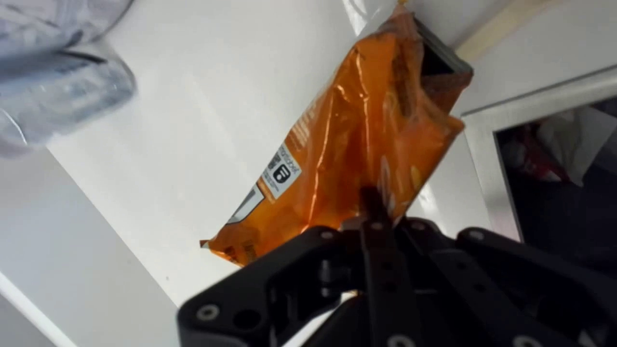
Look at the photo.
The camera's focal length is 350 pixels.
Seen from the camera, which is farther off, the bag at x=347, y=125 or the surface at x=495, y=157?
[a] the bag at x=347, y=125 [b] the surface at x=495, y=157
[b]

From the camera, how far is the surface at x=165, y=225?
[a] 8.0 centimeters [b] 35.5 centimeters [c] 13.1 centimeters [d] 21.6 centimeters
[b]

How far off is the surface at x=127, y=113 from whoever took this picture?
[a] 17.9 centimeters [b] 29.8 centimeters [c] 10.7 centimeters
[b]

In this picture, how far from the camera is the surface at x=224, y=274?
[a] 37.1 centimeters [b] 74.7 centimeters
[a]

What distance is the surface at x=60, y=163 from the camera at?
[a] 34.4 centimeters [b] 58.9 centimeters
[a]

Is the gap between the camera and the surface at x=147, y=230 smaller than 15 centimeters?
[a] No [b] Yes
[a]

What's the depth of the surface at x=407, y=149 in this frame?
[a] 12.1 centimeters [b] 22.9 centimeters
[a]

